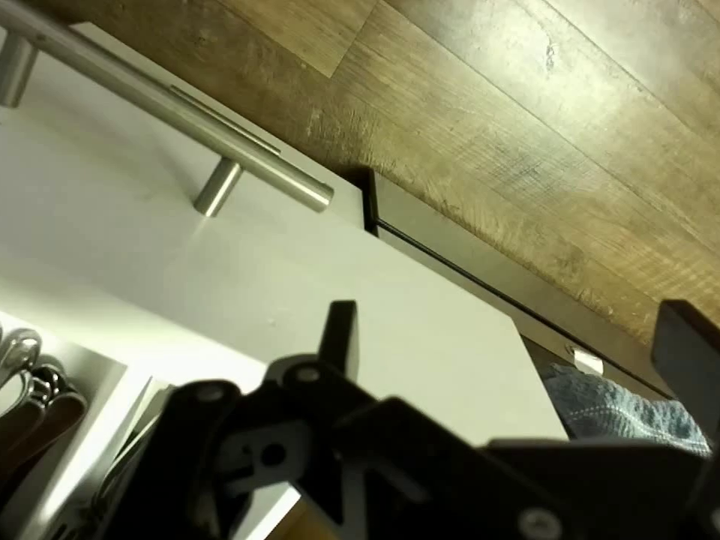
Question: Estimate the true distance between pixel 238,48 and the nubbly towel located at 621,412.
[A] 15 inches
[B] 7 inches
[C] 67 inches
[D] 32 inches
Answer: [D] 32 inches

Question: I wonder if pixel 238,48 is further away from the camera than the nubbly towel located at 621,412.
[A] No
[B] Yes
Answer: [B] Yes

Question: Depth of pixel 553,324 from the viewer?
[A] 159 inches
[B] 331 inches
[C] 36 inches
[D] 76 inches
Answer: [C] 36 inches

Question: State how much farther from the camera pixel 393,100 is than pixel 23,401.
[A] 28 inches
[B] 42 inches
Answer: [A] 28 inches

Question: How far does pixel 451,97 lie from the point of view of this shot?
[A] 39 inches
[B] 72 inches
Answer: [A] 39 inches

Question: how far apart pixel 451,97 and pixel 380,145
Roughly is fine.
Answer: 6 inches

